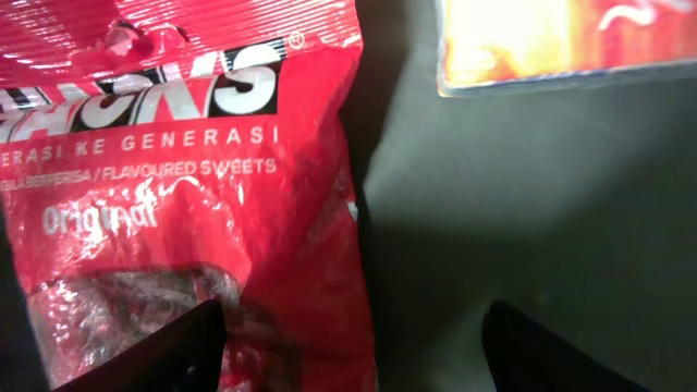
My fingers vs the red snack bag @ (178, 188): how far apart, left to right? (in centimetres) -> Left 3.9 centimetres
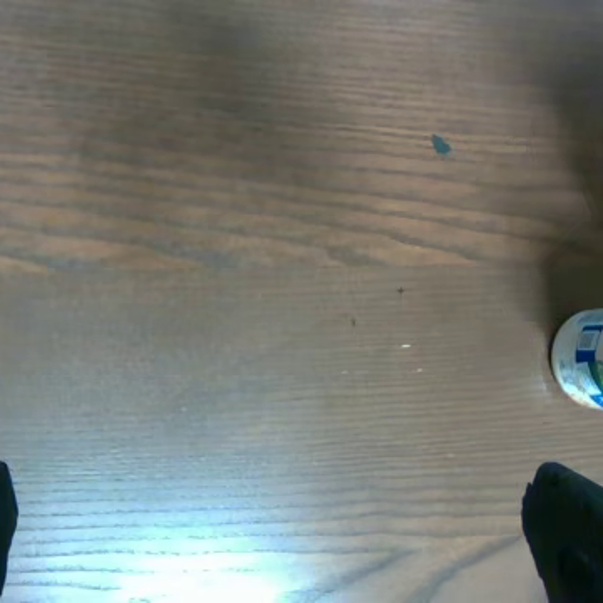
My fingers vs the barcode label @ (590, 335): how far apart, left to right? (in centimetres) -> Right 20.2 centimetres
